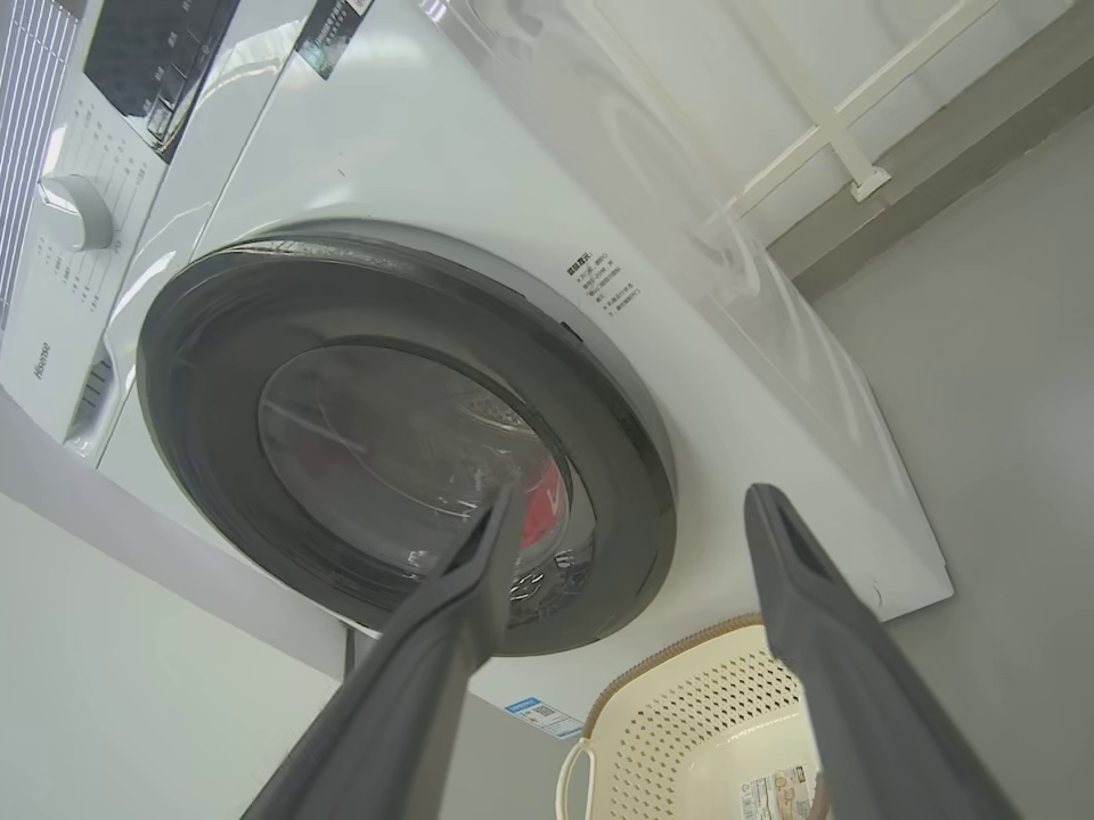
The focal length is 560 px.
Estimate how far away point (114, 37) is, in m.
0.34
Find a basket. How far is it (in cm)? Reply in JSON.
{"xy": [685, 705], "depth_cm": 65.7}
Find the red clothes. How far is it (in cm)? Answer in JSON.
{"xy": [540, 515], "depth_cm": 59.0}
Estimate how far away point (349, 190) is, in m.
0.38
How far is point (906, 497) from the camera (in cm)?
61.1
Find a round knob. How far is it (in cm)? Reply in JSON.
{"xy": [75, 211], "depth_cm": 39.5}
